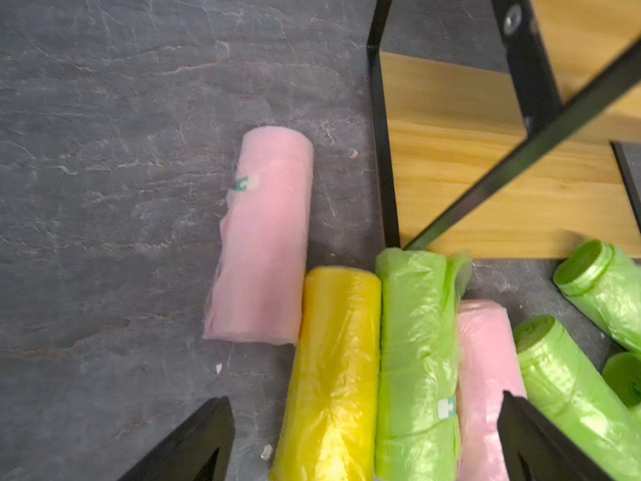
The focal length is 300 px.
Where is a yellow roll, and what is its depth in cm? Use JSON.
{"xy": [320, 476], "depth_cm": 15.9}
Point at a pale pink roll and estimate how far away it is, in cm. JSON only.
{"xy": [255, 299], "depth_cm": 17.3}
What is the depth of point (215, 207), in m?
0.227
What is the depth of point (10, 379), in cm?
17.3
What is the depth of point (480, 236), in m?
0.270
